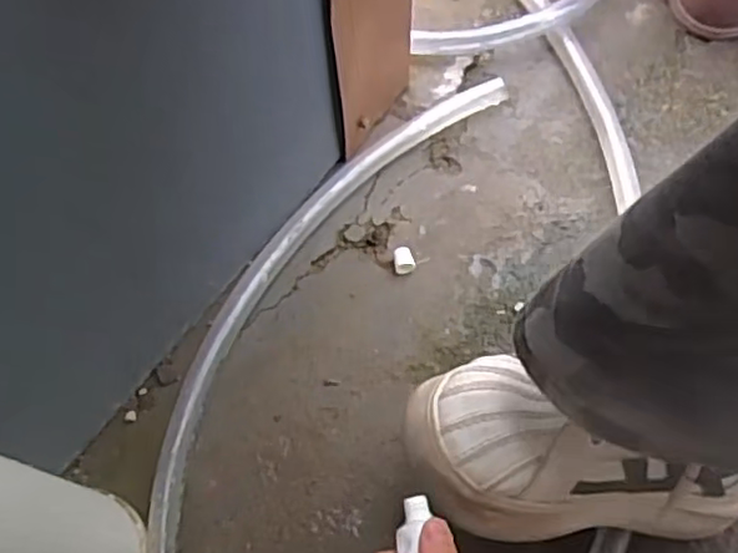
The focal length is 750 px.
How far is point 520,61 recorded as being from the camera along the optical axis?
29.58 inches

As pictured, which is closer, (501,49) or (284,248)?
(284,248)

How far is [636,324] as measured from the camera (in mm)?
331

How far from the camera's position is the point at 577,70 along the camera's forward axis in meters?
0.73

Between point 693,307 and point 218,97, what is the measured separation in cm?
40.0

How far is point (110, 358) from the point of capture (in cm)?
60.5

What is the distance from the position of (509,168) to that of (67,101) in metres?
0.38

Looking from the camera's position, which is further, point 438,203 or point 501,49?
point 501,49

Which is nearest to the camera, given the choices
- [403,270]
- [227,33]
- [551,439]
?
[551,439]

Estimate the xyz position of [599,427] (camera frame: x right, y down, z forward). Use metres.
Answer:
(0.118, 0.077, 0.383)

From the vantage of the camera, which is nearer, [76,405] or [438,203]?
[76,405]

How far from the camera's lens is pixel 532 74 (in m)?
0.75

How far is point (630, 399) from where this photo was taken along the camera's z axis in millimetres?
363

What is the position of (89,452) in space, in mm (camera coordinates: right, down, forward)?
(-219, 138, 586)

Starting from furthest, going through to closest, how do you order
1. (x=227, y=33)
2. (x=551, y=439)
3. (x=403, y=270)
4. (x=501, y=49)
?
(x=501, y=49), (x=403, y=270), (x=227, y=33), (x=551, y=439)

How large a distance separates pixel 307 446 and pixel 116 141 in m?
0.28

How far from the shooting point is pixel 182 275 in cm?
62.4

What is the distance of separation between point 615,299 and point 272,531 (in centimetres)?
33.9

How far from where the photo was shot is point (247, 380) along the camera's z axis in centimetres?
60.2

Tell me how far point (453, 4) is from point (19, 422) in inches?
22.88

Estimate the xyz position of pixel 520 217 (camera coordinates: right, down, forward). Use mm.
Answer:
(136, -53, 672)

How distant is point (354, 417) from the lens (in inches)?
23.22

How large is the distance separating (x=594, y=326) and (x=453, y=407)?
0.13 m
